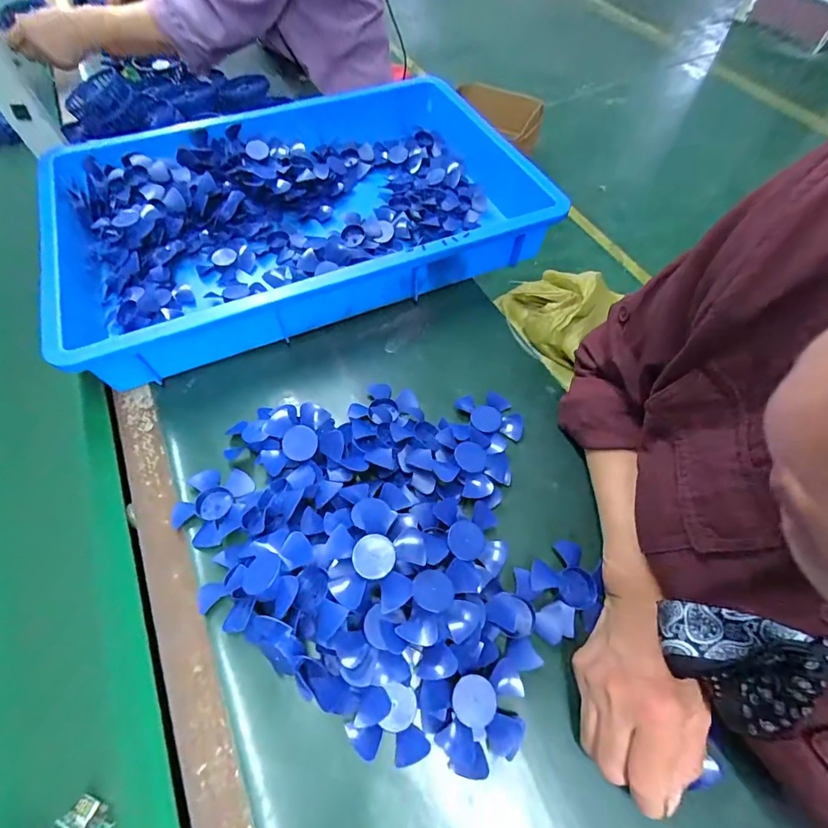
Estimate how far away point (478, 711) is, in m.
0.291
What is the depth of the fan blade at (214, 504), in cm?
38.3
